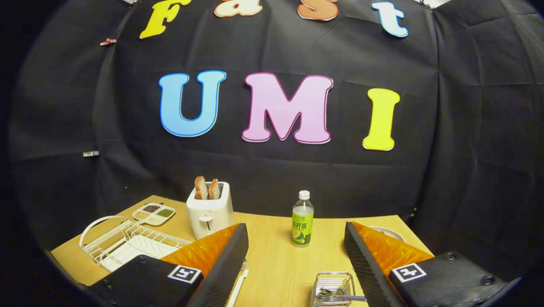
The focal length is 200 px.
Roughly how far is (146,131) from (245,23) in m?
0.694

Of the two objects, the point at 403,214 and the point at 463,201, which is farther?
the point at 403,214

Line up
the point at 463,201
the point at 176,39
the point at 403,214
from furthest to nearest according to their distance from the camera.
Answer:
the point at 403,214
the point at 176,39
the point at 463,201

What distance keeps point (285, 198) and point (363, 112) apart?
51.8 centimetres

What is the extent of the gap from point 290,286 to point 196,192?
40.0 centimetres

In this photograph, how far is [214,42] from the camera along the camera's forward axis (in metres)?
0.692

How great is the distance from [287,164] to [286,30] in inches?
24.99

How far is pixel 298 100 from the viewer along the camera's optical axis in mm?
727

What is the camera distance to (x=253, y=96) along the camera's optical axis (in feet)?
2.387

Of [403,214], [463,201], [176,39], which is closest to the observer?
[463,201]

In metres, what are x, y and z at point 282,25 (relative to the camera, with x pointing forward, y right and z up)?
(0.669, 0.024, 0.611)

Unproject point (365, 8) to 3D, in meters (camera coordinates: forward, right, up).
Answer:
(0.625, 0.417, 0.799)

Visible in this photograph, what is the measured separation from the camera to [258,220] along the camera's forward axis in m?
0.736

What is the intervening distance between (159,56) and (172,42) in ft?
0.310

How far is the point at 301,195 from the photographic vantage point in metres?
0.517

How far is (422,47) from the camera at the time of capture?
63.9cm

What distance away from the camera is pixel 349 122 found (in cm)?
74.2

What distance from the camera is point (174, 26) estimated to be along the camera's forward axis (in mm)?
676

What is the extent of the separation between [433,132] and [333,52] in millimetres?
656

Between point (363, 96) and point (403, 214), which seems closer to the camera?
point (363, 96)

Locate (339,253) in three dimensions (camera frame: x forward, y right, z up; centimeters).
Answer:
(50.4, 19.0, -34.8)

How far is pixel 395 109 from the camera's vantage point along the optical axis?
0.723 metres

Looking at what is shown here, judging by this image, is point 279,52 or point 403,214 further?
point 403,214
